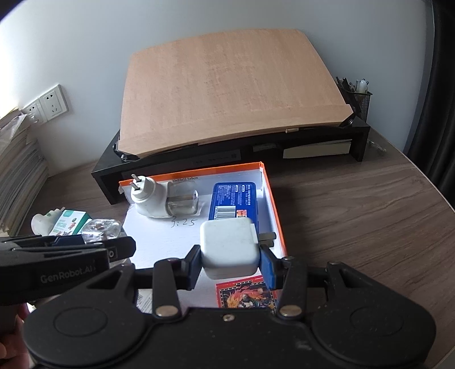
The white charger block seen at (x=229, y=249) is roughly four centimetres across.
